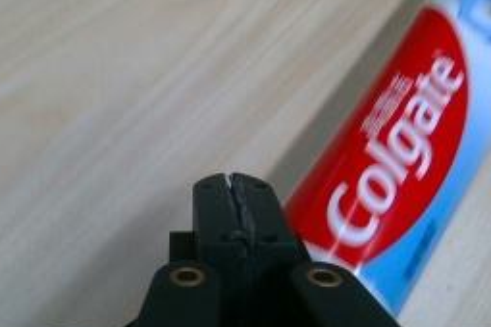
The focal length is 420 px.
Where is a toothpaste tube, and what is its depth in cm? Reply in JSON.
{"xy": [372, 204], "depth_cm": 11.6}
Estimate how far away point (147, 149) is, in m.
0.139
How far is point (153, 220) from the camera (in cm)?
13.0
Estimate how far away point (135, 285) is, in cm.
12.3
